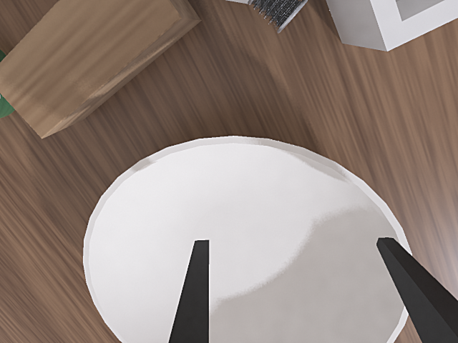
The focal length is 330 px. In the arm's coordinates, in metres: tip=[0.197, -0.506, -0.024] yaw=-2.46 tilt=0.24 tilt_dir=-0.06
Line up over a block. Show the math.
Block: at (86, 56)
Where the gripper would land: (289, 192)
Offset right in the image: about -0.087 m
Offset up in the image: about 0.068 m
Image right, in the arm's axes = (cos(yaw), sin(yaw)) = (cos(-2.46), sin(-2.46)) = (-0.777, -0.630)
Image up, in the arm's axes = (-sin(yaw), cos(yaw)) = (0.630, -0.777)
Move = offset right * image right + offset up * image up = -0.087 * (-0.777, -0.630) + 0.068 * (0.630, -0.777) = (0.110, 0.002) m
New position = tip + move = (0.197, -0.506) + (0.110, 0.002) = (0.307, -0.504) m
Distance to move = sqrt(0.110^2 + 0.002^2) = 0.110 m
Lined up before the move (within 0.02 m)? 0.110 >= 0.02, so no
